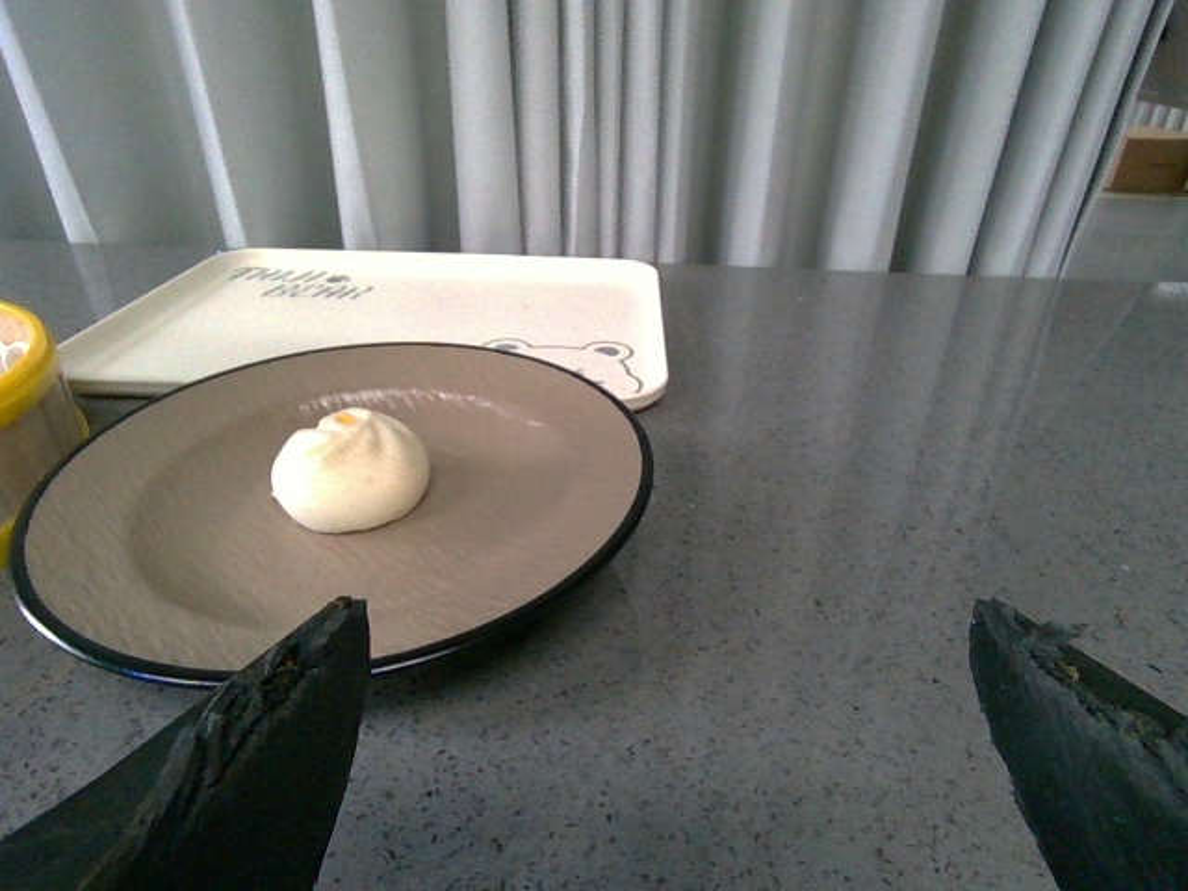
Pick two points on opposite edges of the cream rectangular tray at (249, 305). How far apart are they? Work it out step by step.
Physical size ≈ 39.0 cm
Edges: (103, 319), (662, 333)
Size in the image = √((662 − 103)² + (333 − 319)²) = 559 px
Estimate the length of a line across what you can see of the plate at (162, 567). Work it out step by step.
Physical size ≈ 21.1 cm
Edges: (15, 535), (648, 487)
Size in the image = √((648 − 15)² + (535 − 487)²) = 635 px
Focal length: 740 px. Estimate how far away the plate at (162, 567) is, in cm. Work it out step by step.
Depth = focal length × physical size ÷ size in the image = 740 × 21.1 ÷ 635 = 24.6 cm
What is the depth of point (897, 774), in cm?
22.6
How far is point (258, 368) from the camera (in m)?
0.35
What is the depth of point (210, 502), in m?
0.30
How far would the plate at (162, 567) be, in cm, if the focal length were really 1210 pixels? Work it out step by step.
Depth = focal length × physical size ÷ size in the image = 1210 × 21.1 ÷ 635 = 40.2 cm
